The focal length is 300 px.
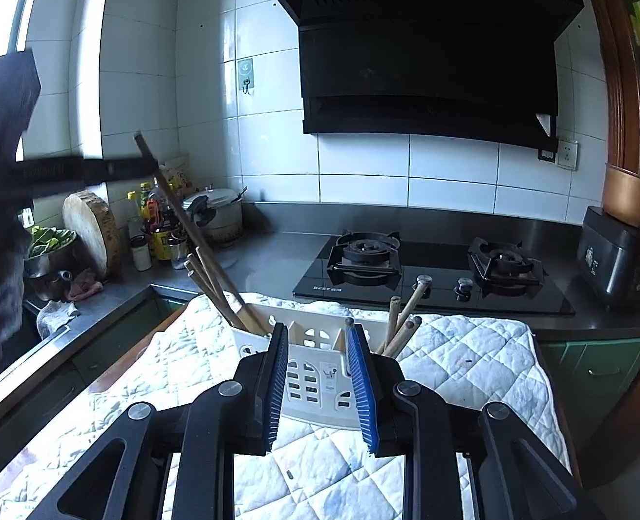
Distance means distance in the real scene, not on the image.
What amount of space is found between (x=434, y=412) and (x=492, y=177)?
3.540ft

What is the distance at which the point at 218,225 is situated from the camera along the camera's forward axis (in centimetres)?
104.2

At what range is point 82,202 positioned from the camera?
0.701m

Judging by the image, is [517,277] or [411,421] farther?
[517,277]

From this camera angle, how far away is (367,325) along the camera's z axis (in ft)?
1.150

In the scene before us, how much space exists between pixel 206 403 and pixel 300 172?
1.103 m

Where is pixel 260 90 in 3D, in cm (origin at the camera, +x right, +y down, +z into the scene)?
(-22.6, -65.4, 101.0)

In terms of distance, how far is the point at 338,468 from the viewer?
0.973 ft

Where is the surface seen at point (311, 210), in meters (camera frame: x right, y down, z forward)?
(-0.030, -0.187, 1.124)

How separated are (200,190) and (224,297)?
108.1 cm

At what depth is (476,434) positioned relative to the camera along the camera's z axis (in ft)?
0.208

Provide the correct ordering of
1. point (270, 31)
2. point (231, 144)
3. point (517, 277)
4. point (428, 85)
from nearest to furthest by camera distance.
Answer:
point (517, 277) → point (428, 85) → point (270, 31) → point (231, 144)

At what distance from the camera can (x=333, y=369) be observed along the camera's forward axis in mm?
311

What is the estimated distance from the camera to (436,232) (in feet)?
3.362

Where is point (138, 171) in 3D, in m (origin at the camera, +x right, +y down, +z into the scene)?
(-0.132, -0.064, 0.184)

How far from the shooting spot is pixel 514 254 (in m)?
0.784

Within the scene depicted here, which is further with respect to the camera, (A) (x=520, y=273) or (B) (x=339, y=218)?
(B) (x=339, y=218)

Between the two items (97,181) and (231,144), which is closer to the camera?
(97,181)

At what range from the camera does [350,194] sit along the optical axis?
109.0 cm

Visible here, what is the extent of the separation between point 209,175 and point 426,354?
1.121 m

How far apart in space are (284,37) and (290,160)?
50.3 centimetres

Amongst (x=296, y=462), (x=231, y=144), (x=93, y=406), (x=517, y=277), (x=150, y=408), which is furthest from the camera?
(x=231, y=144)

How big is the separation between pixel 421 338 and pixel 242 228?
0.839 metres
